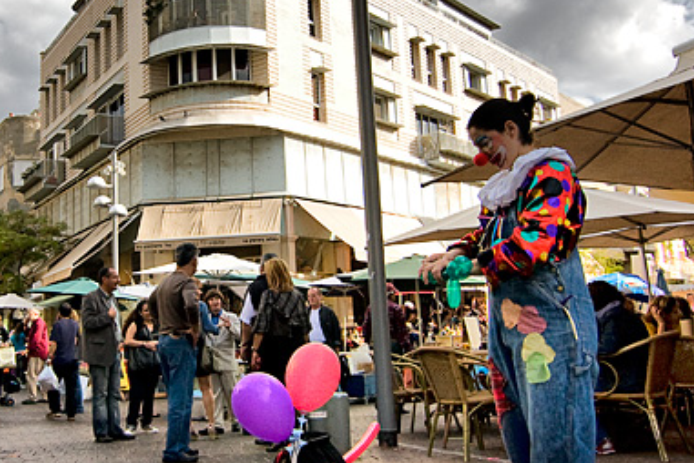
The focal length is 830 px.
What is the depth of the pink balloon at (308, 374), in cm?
412.1
